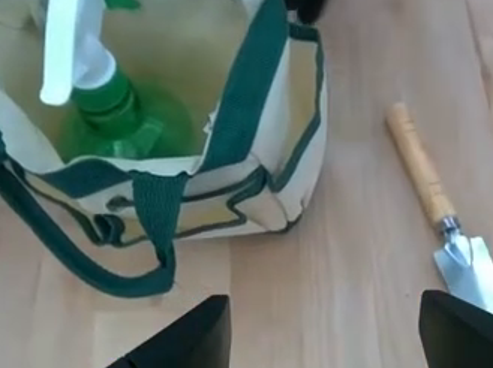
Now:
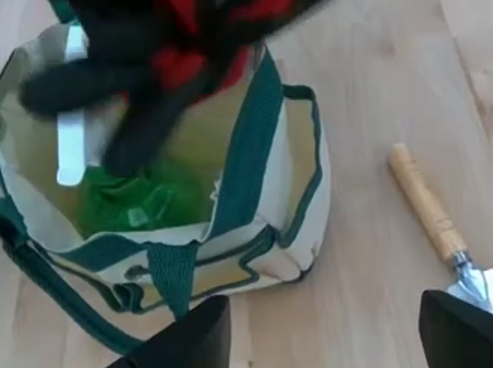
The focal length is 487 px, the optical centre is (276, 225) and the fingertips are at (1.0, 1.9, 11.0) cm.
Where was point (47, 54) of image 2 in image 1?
out of view
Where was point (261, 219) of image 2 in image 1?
[254, 158]
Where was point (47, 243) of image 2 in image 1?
[26, 162]
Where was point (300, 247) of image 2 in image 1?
[290, 195]
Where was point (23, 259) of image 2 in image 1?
out of view
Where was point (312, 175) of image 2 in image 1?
[311, 120]
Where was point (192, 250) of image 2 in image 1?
[180, 183]
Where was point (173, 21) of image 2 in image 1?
out of view
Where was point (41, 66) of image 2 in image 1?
out of view
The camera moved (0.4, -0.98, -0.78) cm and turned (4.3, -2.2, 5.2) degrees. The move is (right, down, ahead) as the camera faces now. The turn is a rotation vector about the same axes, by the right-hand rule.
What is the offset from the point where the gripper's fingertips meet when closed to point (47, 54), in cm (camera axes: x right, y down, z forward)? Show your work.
Same point in image 1: out of view, so can't triangulate
Depth by eye: about 28.1 cm
Right of the camera: about -13.4 cm
Down from the camera: about -10.0 cm
Offset = (right, down, depth) - fingertips = (-13.4, -10.0, 28.1) - (1.0, 1.9, 11.0) = (-14.4, -11.9, 17.1) cm
Would the fingertips close on that exact spot? no
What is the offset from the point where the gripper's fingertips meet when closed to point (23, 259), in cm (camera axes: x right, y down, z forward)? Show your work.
Same point in image 1: out of view, so can't triangulate
Depth by eye: about 25.0 cm
Right of the camera = (x - centre x) * depth / focal length = (23 - 276) * 25.0 / 487 = -13.0 cm
Down from the camera = (y - centre y) * depth / focal length = (259 - 225) * 25.0 / 487 = 1.7 cm
Offset = (right, down, depth) - fingertips = (-13.0, 1.7, 25.0) - (1.0, 1.9, 11.0) = (-14.0, -0.2, 14.0) cm
Would the fingertips close on that exact spot? no
